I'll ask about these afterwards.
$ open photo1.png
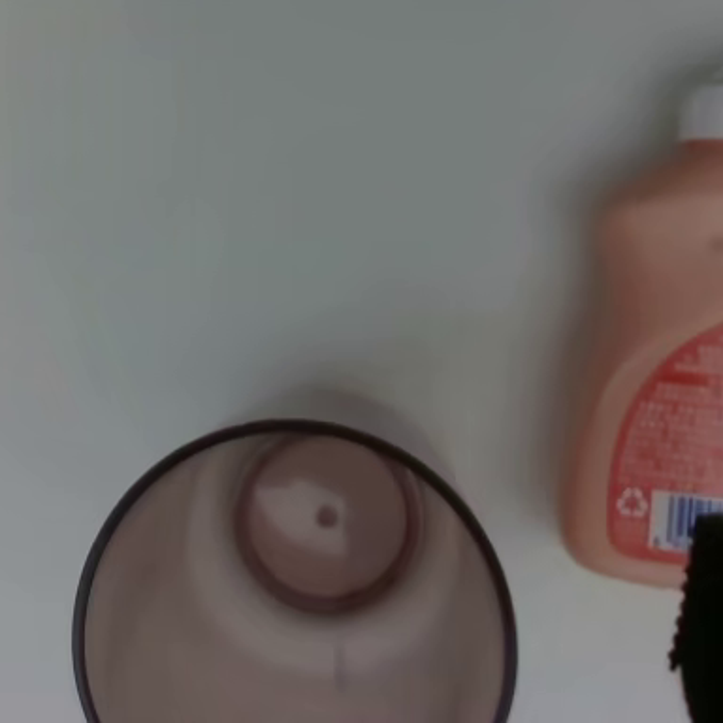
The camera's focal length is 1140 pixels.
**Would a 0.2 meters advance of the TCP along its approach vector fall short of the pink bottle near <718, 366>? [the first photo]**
No.

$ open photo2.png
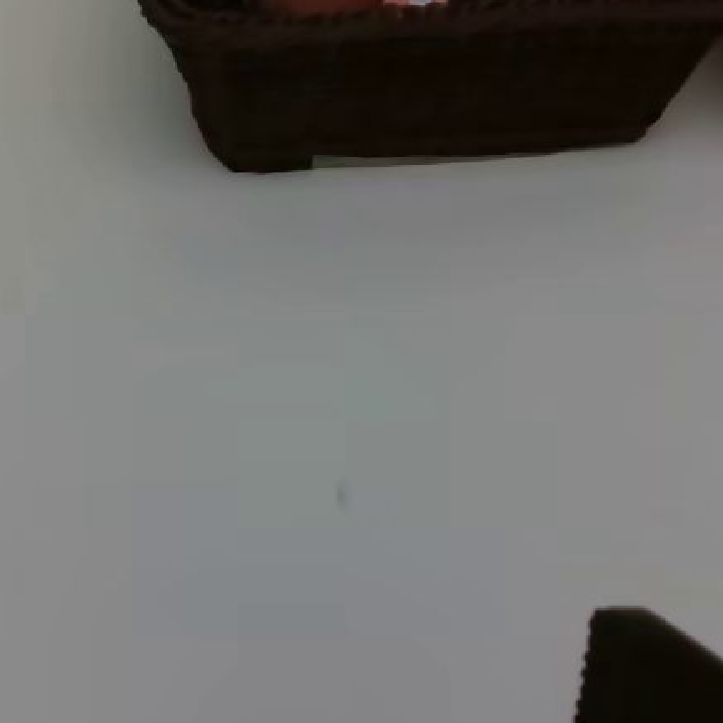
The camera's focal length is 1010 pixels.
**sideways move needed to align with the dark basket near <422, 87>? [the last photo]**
Right: 0.082 meters.

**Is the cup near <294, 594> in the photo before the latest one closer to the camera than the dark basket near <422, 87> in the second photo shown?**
Yes.

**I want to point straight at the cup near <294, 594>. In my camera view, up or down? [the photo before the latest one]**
Down.

